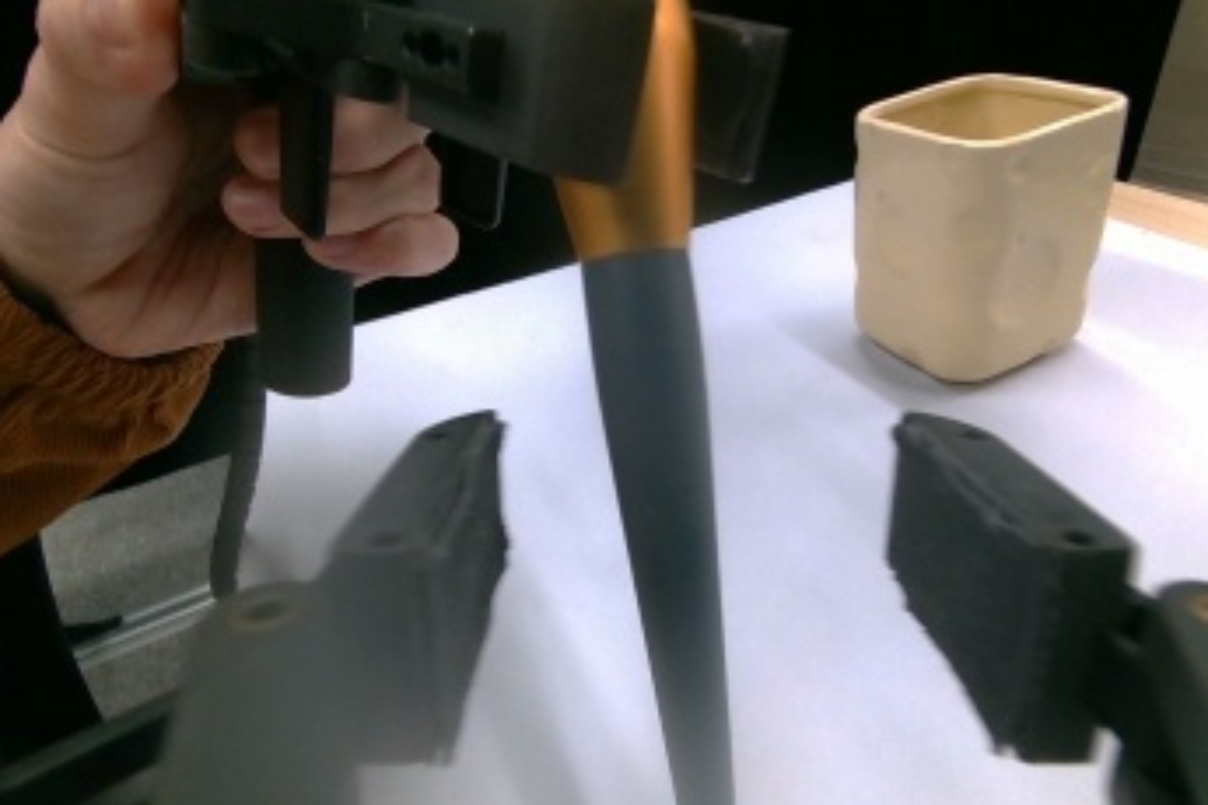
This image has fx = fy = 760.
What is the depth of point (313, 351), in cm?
20.0
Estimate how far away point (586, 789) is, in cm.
21.0
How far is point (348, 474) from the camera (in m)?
0.357
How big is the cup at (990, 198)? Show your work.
Real span ≈ 13.5 cm
Opposite edges: (990, 75), (990, 376)
Apparent span = 376 - 75 = 301 px
